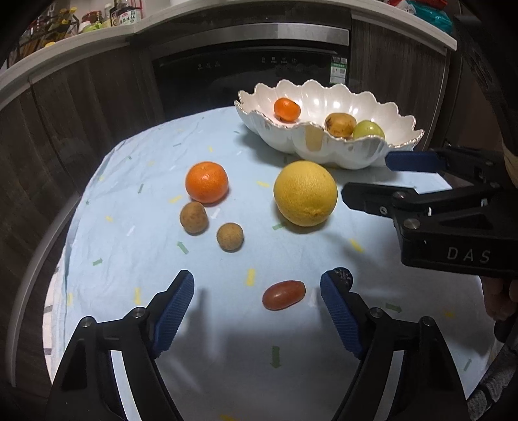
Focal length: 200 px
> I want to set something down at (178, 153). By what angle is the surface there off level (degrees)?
0 degrees.
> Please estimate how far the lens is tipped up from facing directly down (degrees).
43 degrees.
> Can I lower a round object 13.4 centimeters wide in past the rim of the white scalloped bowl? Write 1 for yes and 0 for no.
1
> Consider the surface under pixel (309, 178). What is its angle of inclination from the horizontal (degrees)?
16 degrees.
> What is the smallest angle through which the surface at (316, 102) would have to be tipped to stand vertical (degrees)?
47 degrees.
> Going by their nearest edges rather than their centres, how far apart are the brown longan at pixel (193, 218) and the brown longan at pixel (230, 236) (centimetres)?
2.1 centimeters.
